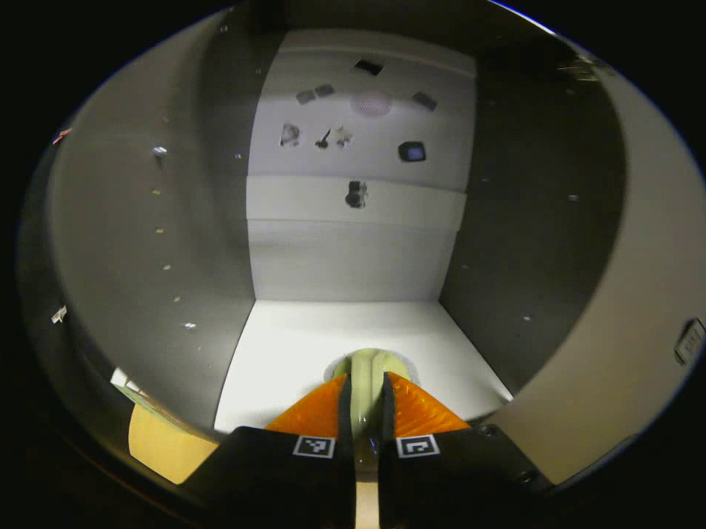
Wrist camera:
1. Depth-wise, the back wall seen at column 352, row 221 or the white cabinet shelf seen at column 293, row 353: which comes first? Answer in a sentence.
Out of the back wall seen at column 352, row 221 and the white cabinet shelf seen at column 293, row 353, closest to the camera is the white cabinet shelf.
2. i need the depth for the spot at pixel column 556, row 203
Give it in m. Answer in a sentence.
The z-distance from the camera to the spot at pixel column 556, row 203 is 0.170 m.
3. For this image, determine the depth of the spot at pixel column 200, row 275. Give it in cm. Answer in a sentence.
The depth of the spot at pixel column 200, row 275 is 19.9 cm.
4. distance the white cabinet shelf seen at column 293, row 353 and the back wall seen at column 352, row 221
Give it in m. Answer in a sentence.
Going straight from the white cabinet shelf seen at column 293, row 353 to the back wall seen at column 352, row 221 covers 0.241 m.
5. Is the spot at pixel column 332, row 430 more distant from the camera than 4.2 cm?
Yes
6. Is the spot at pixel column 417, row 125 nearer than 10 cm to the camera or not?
No
